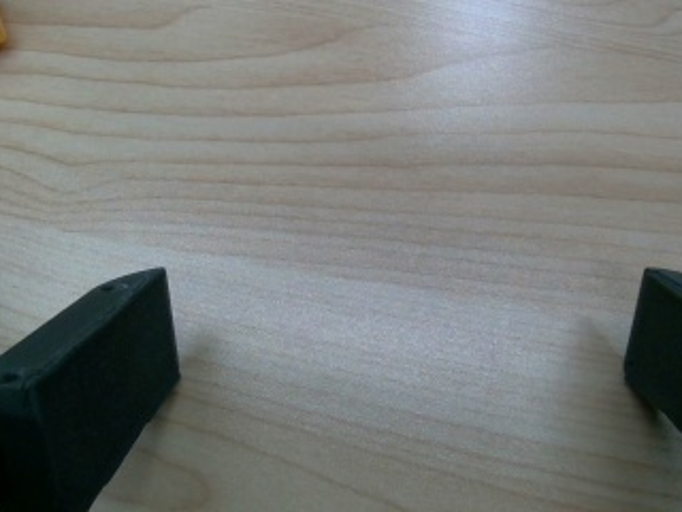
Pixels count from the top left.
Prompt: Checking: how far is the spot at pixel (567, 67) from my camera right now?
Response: 13.3cm.

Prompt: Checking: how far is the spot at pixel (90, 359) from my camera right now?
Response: 6.4cm.

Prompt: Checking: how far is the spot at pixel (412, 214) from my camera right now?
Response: 11.2cm.

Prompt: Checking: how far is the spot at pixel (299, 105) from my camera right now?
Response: 13.0cm.

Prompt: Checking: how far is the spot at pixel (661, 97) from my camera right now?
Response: 12.7cm.

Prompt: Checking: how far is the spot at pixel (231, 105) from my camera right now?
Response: 13.0cm.

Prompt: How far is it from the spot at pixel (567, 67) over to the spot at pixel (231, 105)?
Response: 9.9cm.

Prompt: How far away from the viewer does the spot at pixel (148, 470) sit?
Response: 8.9cm.

